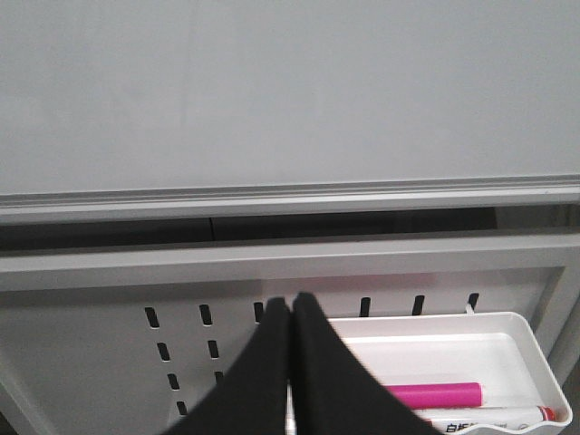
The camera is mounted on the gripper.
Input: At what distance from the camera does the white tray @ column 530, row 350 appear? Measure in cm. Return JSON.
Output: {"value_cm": 33.0}
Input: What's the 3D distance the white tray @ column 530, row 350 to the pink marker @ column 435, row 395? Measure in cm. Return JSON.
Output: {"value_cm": 8.8}
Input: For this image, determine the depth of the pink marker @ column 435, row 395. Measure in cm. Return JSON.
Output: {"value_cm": 29.8}
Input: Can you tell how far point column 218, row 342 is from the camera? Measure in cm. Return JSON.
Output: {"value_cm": 35.4}
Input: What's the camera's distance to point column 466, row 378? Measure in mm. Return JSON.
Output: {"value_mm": 319}
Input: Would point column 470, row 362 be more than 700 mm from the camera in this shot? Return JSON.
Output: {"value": false}
